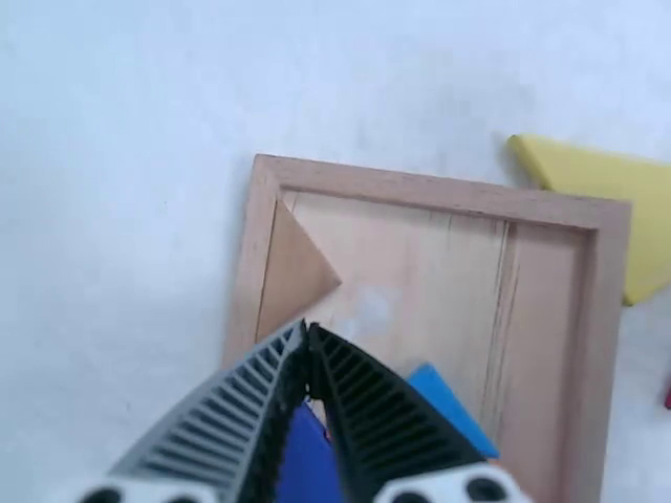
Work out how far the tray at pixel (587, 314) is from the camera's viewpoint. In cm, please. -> 16.0 centimetres
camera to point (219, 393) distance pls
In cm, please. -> 10.1 centimetres
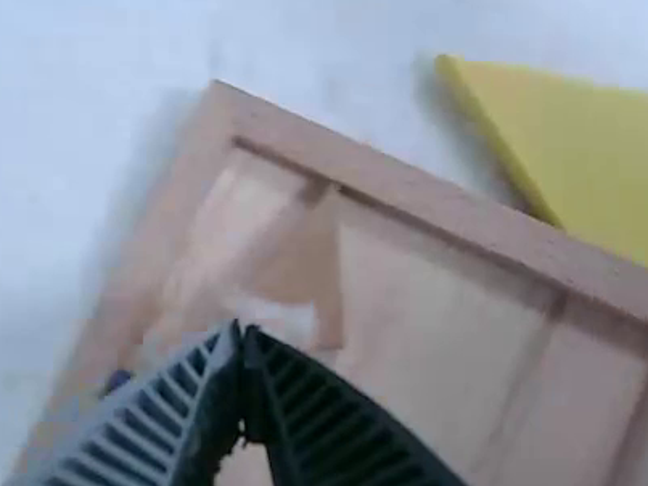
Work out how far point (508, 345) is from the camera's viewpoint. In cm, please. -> 16.6 centimetres
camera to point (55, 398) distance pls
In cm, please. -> 16.3 centimetres
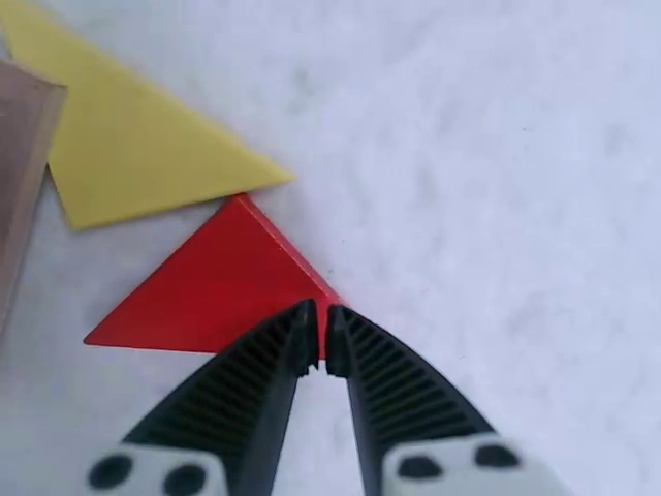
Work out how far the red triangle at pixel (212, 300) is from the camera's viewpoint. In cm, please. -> 14.1 centimetres
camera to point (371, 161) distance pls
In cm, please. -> 13.8 centimetres
